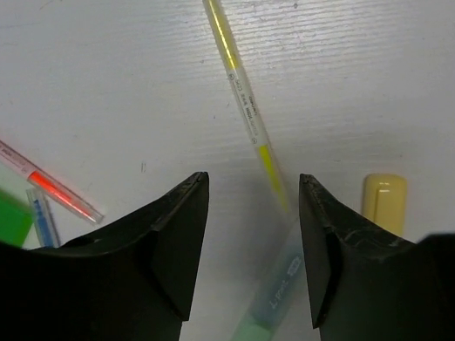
> Which way should I push the yellow pen @ (237, 76) to get it farther from the blue pen @ (47, 235): left or right, from the camera's view?
right
> Suppose the yellow pen @ (237, 76) is centered in the frame; which way should the camera turn to center the green folder instead, left or right?
left
> If I slice the image with a vertical cut through the gripper, which piece, right or left, would not contain the orange pen @ (6, 154)?
right
> For someone standing behind the camera and looking the same way, is the orange pen @ (6, 154) to their right or left?
left
